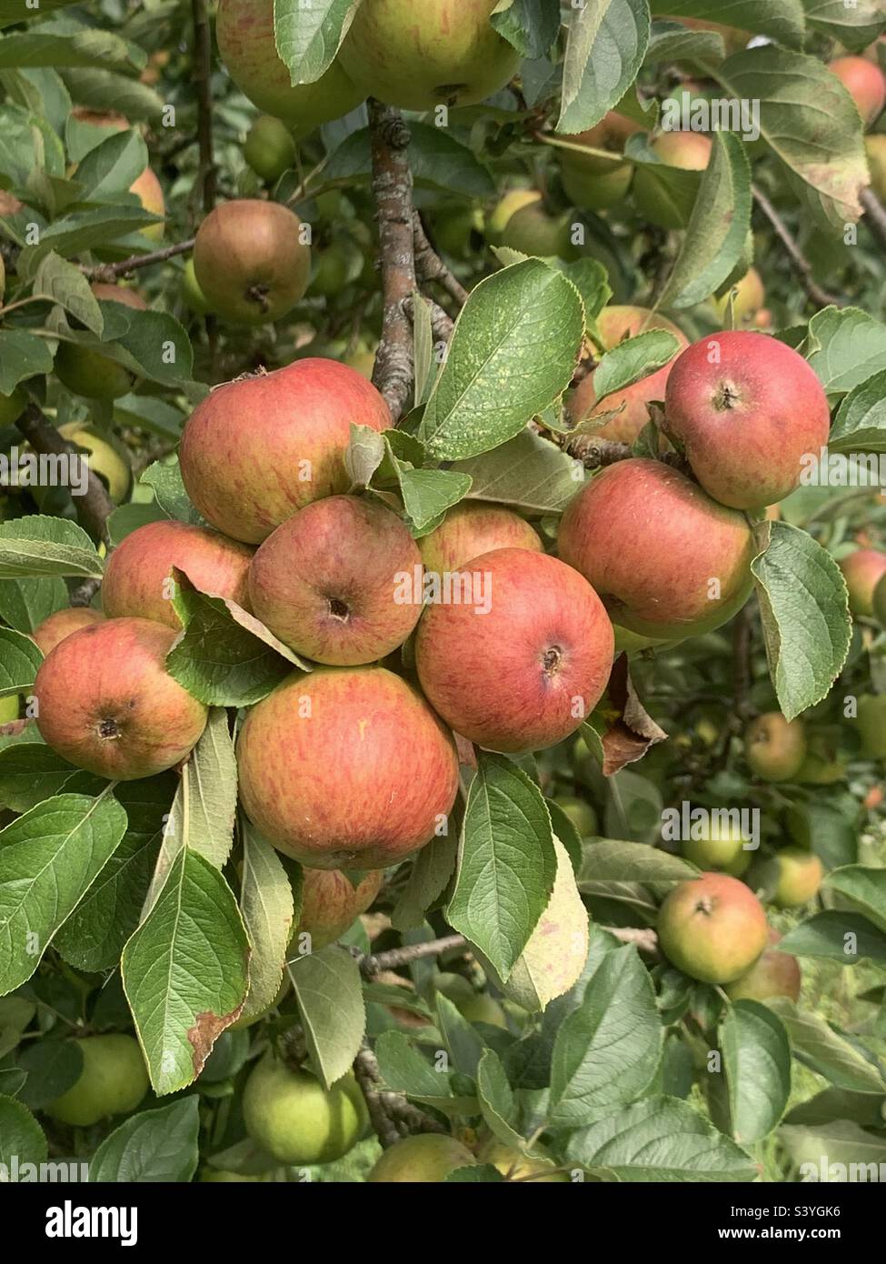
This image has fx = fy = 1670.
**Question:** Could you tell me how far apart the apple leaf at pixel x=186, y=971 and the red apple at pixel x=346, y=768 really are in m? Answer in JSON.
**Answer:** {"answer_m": 0.090}

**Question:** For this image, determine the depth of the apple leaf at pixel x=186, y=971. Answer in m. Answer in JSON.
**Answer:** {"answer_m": 0.556}

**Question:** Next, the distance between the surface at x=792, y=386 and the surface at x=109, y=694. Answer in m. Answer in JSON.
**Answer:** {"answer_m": 0.252}

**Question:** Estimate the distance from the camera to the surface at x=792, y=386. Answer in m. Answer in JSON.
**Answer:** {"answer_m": 0.571}

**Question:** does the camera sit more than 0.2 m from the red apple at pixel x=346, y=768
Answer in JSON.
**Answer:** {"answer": true}

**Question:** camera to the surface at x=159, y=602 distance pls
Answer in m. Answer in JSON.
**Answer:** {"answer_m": 0.574}

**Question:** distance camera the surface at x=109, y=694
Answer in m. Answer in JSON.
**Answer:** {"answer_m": 0.538}

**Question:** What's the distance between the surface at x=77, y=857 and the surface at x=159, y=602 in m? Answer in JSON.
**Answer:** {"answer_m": 0.091}

